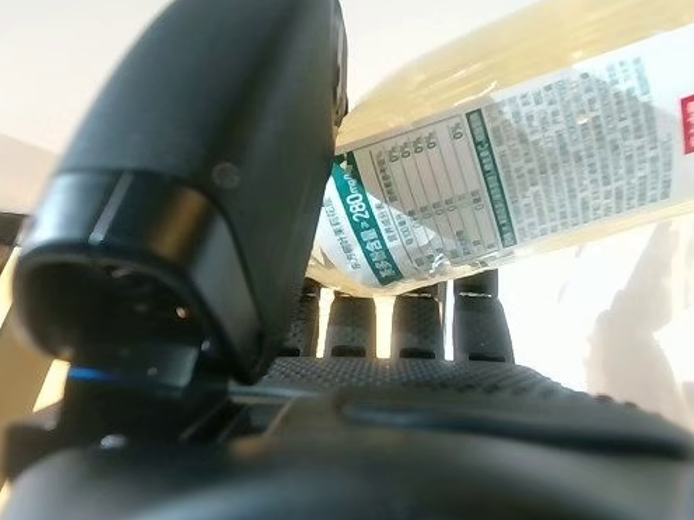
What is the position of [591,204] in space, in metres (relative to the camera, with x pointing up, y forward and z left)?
(0.012, 0.092, -0.053)

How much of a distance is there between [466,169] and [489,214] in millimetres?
12

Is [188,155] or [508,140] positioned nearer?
[188,155]

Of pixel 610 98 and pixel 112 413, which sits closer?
pixel 112 413

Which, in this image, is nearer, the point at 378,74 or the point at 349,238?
the point at 349,238

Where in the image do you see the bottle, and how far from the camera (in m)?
[563,175], 0.089 m

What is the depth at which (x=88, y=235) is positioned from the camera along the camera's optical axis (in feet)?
0.158

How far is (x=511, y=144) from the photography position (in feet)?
0.285

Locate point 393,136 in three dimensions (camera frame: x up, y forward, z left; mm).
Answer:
(26, 87, -10)

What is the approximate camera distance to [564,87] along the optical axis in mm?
82

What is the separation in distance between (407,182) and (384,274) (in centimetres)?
2.4

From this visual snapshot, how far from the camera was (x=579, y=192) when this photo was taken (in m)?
0.091

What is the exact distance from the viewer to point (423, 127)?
86mm

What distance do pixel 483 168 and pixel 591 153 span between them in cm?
2.2

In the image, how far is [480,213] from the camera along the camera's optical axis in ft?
0.307

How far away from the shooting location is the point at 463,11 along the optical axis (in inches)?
11.22

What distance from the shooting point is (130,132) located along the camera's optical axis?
0.054m

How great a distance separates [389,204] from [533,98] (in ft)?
0.115
